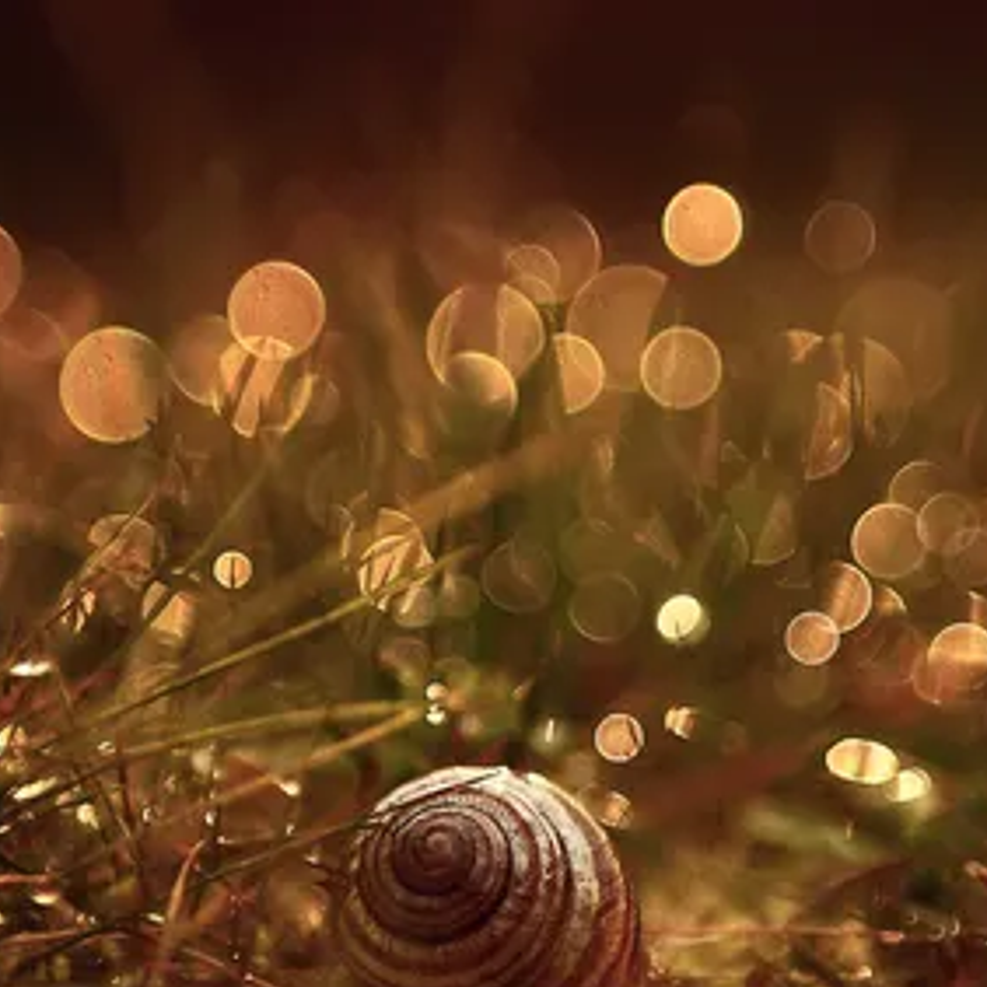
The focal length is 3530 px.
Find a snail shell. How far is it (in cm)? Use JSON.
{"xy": [488, 897], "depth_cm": 23.5}
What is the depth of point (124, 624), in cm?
27.6
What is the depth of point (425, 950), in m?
0.24
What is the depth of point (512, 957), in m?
0.24
